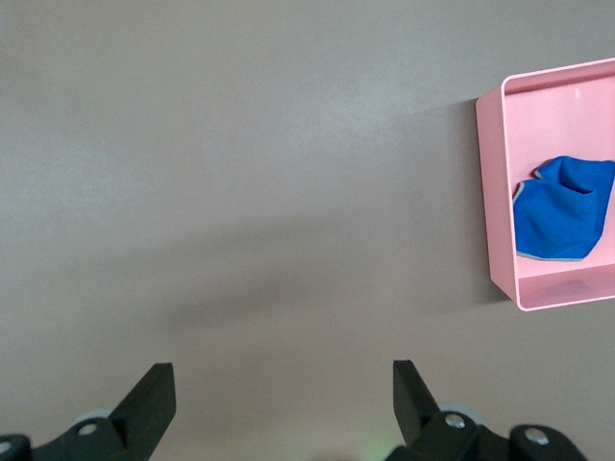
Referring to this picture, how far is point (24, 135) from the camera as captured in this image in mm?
588

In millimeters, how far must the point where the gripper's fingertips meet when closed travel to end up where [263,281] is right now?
466

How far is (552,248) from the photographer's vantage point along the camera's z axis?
58.7 centimetres

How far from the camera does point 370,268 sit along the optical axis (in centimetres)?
61.7

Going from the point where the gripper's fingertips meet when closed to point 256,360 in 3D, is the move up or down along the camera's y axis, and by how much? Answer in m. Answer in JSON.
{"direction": "down", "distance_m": 0.166}

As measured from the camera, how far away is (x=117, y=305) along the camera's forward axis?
63.8 cm

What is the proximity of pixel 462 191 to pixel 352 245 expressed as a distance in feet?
0.643

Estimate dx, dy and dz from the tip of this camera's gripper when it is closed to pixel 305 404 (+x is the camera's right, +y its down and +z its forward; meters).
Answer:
(0.002, 0.251, 0.502)

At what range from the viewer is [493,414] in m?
0.663

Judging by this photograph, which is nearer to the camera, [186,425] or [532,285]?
[532,285]

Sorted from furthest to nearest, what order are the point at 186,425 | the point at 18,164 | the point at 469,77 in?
the point at 186,425, the point at 18,164, the point at 469,77

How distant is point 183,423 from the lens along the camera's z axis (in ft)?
2.221

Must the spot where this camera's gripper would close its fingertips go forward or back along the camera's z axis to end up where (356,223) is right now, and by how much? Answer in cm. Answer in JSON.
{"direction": "forward", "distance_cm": 44.0}

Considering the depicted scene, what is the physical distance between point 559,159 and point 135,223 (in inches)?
26.67

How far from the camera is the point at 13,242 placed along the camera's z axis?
2.036 ft

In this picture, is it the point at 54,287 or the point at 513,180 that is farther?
the point at 54,287

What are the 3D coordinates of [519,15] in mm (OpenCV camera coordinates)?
(310, -320, 544)

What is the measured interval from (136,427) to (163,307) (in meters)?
0.560

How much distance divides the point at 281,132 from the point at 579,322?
1.955 ft

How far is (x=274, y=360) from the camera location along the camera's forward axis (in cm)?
65.1

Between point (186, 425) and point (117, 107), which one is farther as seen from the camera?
point (186, 425)

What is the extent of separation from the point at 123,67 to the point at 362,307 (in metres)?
0.539

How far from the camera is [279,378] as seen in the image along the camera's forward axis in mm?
657

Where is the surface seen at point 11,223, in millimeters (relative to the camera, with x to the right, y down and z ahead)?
(-499, -15, 615)

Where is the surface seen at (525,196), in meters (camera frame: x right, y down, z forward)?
(0.340, -0.056, 0.583)

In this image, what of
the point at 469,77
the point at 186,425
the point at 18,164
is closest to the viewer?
the point at 469,77

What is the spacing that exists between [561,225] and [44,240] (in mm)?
834
